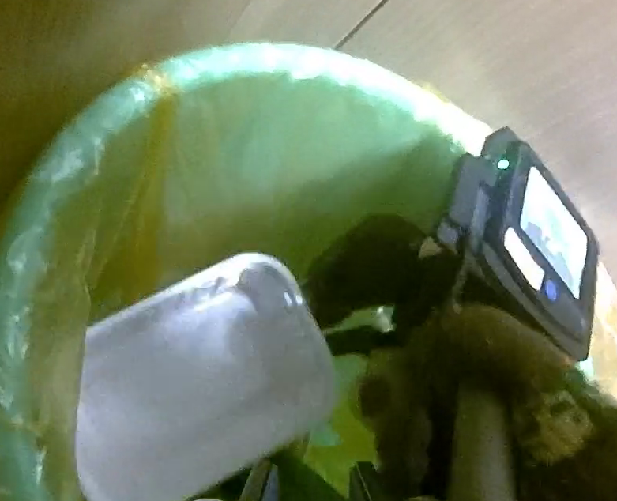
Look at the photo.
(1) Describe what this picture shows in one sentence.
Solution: A whitish tray sits in a round green bin lined with thin plastic, while a dark device with a lit screen is seen at the right.
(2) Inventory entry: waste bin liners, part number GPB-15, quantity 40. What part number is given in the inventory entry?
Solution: GPB-15
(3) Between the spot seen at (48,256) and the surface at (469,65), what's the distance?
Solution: 9.5 inches
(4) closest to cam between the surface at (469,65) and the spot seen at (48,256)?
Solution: The spot seen at (48,256)
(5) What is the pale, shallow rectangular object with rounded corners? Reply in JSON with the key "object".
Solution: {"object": "tray"}
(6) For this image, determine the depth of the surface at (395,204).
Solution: 13.8 inches
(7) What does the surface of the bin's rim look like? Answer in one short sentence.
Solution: It is shiny and wrinkled, like thin plastic film.
